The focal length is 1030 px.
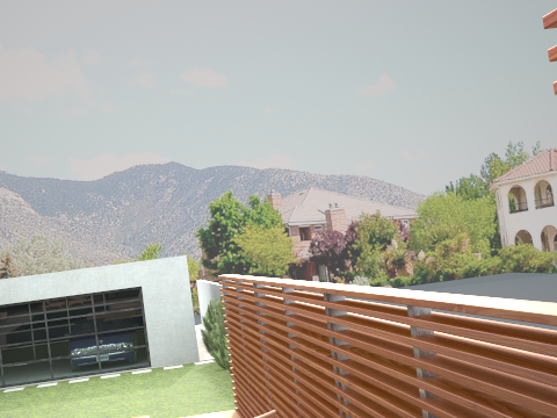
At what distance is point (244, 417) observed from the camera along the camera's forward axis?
41.1ft

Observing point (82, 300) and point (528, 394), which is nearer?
point (528, 394)

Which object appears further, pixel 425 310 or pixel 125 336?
pixel 125 336

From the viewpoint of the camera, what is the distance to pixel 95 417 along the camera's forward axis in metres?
18.8

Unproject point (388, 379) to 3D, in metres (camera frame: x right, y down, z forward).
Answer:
(0.53, 0.82, 5.07)

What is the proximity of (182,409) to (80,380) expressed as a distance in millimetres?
8235

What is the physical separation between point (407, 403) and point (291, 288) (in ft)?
10.7

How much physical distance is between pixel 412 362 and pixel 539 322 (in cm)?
146

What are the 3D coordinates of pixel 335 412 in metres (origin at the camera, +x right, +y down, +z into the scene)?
(0.35, 1.24, 6.36)

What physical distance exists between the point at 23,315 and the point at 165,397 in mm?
7649

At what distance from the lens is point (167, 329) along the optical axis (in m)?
26.9

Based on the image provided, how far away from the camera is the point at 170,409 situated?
1860cm

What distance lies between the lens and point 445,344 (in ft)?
13.0

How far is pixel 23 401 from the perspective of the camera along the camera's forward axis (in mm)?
22898

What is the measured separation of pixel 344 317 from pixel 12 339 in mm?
21991

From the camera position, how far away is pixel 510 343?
320 centimetres

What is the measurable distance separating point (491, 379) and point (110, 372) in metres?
24.1

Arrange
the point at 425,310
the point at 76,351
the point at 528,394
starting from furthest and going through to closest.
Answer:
1. the point at 76,351
2. the point at 425,310
3. the point at 528,394

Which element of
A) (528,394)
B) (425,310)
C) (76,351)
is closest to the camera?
(528,394)

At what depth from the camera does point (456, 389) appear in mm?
3957

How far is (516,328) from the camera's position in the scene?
3.43 metres

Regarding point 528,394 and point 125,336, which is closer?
point 528,394

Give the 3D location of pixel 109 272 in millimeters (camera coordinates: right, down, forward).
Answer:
(-4429, 1653, 26774)
